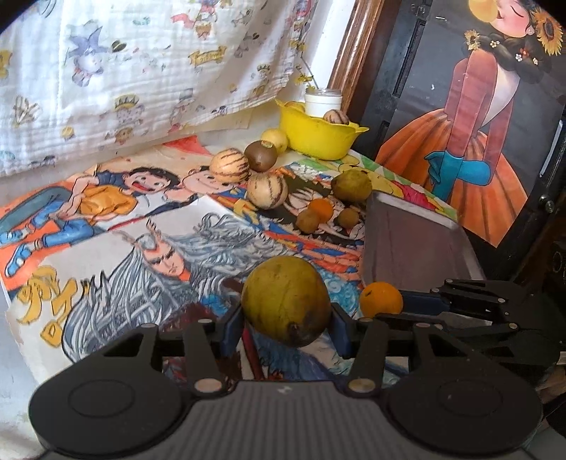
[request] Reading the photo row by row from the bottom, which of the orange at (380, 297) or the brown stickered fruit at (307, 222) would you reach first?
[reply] the orange
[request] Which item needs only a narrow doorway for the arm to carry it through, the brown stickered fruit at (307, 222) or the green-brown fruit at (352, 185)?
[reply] the brown stickered fruit
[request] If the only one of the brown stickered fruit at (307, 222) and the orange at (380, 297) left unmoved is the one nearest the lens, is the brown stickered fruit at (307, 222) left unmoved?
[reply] no
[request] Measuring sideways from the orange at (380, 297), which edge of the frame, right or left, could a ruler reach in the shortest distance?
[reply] right
